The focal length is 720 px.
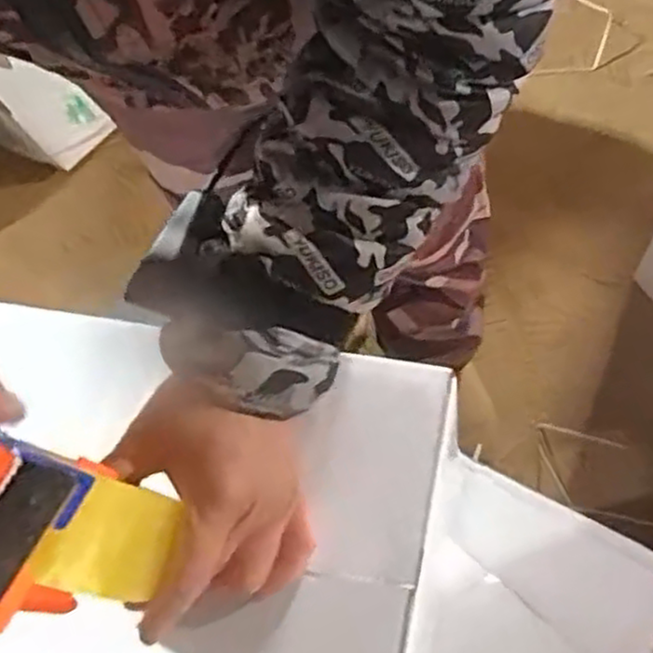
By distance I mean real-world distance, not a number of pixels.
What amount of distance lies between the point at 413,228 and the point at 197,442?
0.146 metres

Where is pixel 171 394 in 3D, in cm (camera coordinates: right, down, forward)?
(-7.3, 3.2, 37.6)

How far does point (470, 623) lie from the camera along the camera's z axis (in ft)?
2.094

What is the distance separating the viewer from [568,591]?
63.9cm

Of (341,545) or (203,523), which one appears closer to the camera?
(203,523)

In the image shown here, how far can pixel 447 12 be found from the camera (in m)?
0.290

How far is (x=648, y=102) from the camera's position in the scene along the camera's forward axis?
1215 mm

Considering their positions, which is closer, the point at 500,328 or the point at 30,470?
the point at 30,470

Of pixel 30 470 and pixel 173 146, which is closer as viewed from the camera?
pixel 30 470

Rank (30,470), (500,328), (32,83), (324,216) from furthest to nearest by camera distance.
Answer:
(32,83) > (500,328) > (324,216) > (30,470)

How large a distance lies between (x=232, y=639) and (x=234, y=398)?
128mm

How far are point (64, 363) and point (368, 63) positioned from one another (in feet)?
0.938

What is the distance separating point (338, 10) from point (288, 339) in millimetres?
165

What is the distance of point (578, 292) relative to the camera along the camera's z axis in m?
1.125

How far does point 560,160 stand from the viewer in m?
1.232

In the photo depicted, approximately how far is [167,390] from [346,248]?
4.47 inches

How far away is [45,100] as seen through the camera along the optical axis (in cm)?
129.6

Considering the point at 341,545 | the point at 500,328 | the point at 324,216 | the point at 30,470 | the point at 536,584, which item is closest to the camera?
the point at 30,470

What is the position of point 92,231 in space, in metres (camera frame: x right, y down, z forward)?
(-0.426, -0.185, 1.430)

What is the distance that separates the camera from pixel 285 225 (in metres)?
0.354

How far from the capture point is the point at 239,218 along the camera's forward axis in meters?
0.366

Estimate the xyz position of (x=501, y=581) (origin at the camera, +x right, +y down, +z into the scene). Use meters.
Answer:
(0.159, 0.227, 0.648)

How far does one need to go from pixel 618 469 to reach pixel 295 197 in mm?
833
